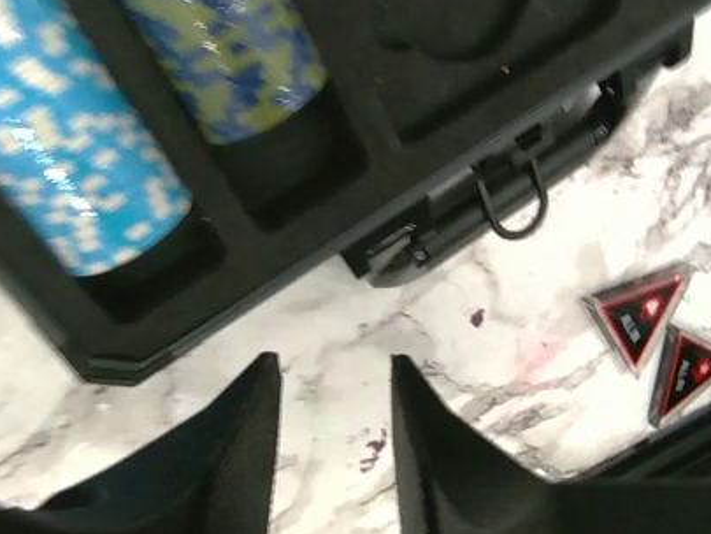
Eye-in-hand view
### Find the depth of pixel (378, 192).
8.7in

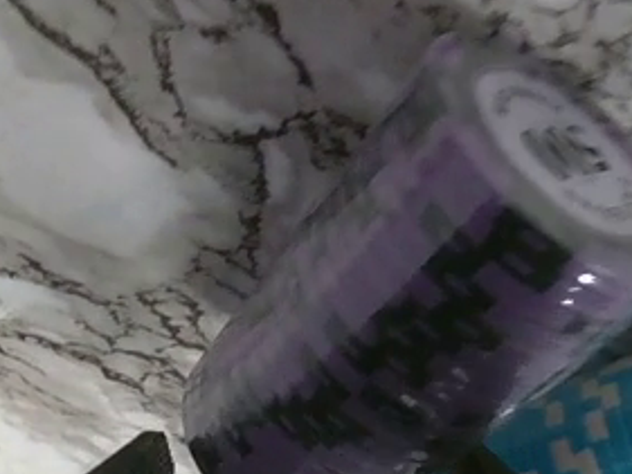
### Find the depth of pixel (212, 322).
6.0in

